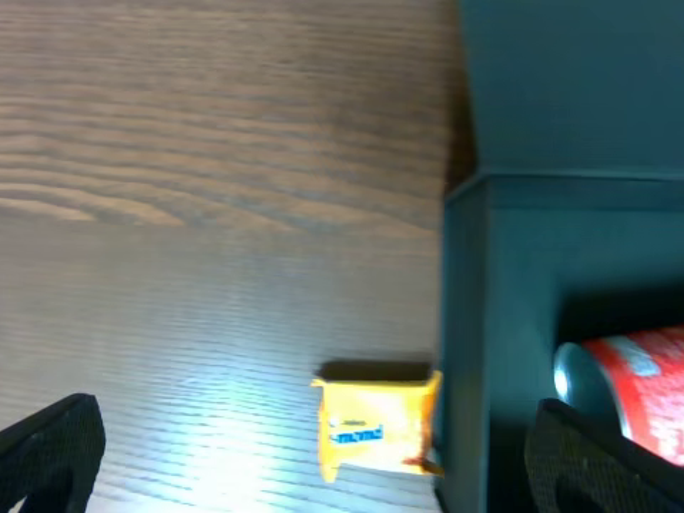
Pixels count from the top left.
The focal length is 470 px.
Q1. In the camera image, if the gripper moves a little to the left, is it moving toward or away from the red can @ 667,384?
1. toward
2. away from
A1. 2

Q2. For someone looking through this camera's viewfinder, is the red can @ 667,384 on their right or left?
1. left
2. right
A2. 2

